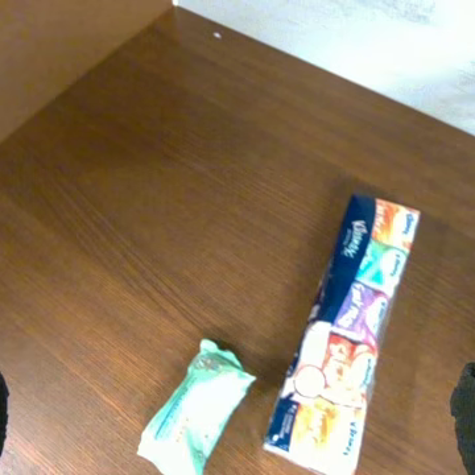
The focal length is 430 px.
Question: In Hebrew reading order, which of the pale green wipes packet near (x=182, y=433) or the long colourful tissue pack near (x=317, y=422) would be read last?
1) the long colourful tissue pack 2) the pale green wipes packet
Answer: 2) the pale green wipes packet

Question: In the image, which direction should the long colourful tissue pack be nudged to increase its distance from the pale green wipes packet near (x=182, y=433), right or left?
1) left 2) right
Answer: 2) right

